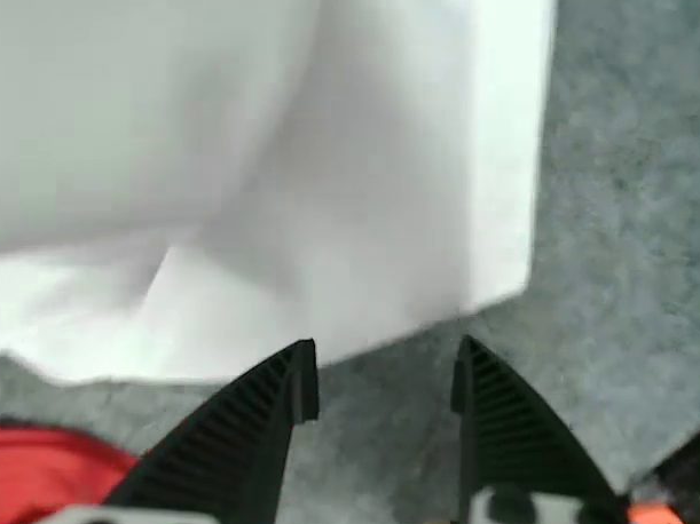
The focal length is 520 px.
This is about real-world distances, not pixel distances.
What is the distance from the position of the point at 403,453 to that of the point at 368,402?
0.117 ft

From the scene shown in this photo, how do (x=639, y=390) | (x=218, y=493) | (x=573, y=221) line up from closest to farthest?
(x=218, y=493) → (x=573, y=221) → (x=639, y=390)

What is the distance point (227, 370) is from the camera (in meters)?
0.156

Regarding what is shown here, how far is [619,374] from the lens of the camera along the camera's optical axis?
0.162 m

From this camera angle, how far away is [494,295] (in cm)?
13.9

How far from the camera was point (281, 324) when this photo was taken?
5.73 inches

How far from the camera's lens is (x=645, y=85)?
102 millimetres

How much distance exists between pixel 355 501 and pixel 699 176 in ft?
0.540

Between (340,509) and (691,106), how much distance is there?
18.5 cm

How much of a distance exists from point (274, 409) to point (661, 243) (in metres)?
0.099

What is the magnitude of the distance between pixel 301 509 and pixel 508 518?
161 millimetres

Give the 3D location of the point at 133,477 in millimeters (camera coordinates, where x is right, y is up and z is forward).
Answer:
(-36, -36, 86)

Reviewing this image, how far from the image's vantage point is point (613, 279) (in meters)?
0.135

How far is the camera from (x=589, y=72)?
0.100m

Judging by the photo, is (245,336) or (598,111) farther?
(245,336)

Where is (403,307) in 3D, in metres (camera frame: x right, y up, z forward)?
(0.015, -0.012, 0.141)

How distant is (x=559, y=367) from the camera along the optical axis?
15.7cm

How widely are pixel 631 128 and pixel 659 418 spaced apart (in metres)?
0.117

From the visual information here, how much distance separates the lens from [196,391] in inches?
6.41

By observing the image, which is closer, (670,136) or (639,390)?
(670,136)

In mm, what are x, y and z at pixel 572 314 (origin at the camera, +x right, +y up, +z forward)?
(60, -14, 142)

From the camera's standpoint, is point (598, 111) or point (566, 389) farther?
point (566, 389)

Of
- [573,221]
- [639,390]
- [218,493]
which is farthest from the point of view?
[639,390]
